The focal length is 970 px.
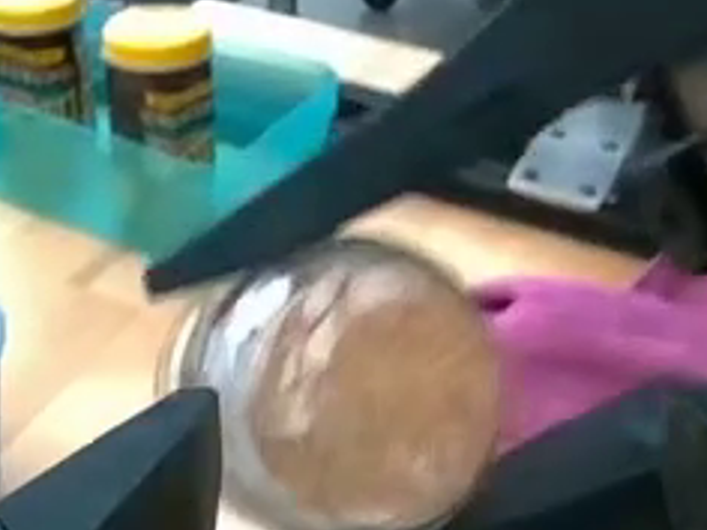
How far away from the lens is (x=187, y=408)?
9.9cm

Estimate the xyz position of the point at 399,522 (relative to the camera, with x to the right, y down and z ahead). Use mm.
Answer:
(5, 29, 109)

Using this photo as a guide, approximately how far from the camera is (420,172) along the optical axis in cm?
11.5

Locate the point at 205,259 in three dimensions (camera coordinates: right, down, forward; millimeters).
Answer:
(-18, -1, 116)

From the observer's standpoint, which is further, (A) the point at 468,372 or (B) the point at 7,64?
(B) the point at 7,64

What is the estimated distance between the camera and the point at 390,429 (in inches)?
4.18

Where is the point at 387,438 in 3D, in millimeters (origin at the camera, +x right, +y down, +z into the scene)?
(4, 19, 106)

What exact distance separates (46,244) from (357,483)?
41.4 centimetres

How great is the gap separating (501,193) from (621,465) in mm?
405

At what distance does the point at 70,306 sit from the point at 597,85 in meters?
0.374

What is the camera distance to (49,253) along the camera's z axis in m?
0.481

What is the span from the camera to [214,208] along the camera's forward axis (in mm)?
449

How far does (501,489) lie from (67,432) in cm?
29.8

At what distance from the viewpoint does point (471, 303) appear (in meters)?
0.113

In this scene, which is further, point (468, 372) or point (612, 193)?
point (612, 193)

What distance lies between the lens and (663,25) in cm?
11.0

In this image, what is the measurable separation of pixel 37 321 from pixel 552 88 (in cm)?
36.9

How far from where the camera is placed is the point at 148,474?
82mm

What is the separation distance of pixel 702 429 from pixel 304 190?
0.051 meters

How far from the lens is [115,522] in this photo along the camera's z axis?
7.4 centimetres
